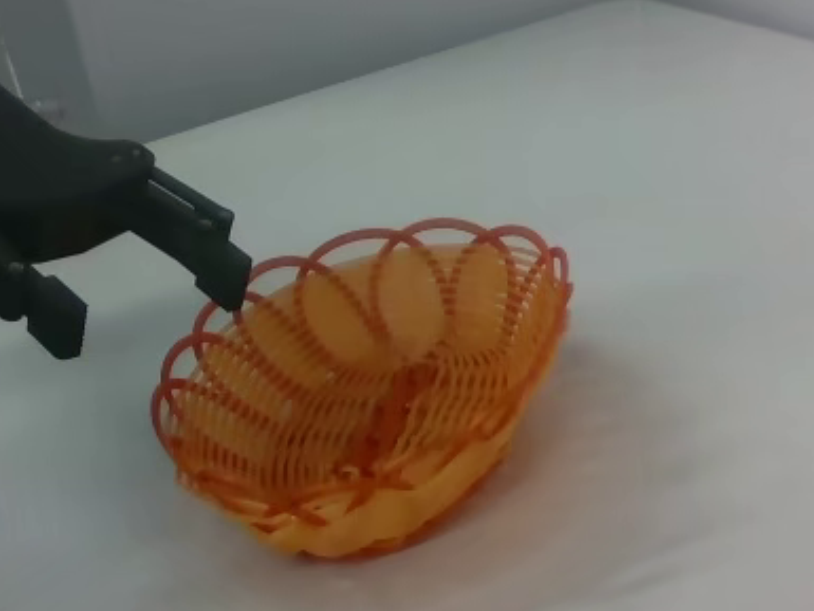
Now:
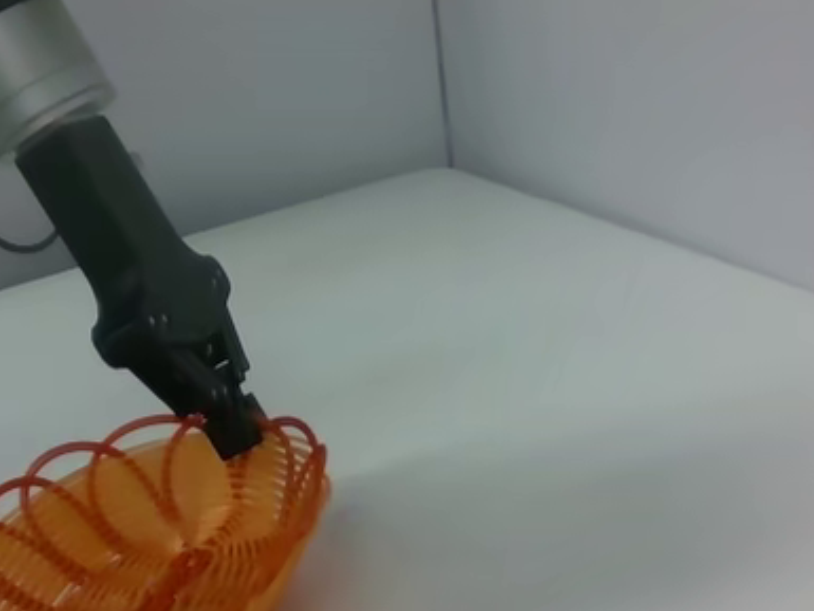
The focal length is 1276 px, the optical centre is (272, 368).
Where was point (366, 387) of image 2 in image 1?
[567, 218]
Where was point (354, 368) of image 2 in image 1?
[551, 199]
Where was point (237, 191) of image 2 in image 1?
[407, 31]
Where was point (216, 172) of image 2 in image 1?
[385, 10]
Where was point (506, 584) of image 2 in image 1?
[747, 406]
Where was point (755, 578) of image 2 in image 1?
out of view
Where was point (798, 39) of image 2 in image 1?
out of view
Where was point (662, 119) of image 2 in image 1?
out of view
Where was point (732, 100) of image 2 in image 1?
out of view
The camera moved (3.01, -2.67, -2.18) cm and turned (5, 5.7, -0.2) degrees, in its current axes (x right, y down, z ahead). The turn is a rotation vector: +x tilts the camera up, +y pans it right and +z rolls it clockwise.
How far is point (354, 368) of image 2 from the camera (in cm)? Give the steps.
Same point in image 1: (551, 199)
Lens distortion: small
With the camera's turn undone = (551, 199) rotated by (-5, -5.7, 0.2) degrees = (419, 314)
Disparity in x = 419 - 354 = 65 px
Pixels from centre = 419 - 272 = 147 px
Depth = (focal length * move right - pixels from centre * move ahead) / disparity = (1276 * 3.01 - 147 * (-2.18)) / 65 = (3840.76 - (-320.46)) / 65 = 4161.22 / 65 = 64.0 cm
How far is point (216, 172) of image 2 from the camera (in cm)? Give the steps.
Same point in image 1: (385, 10)
Lens distortion: small
With the camera's turn undone = (385, 10) rotated by (-5, -5.7, 0.2) degrees = (258, 129)
Disparity in y = 129 - 172 = -43 px
Pixels from centre = 129 - 368 = -239 px
Depth = (focal length * move down - pixels from centre * move ahead) / disparity = (1276 * (-2.67) - (-239) * (-2.18)) / (-43) = (-3406.92 - 521.02) / (-43) = -3927.94 / (-43) = 91.3 cm
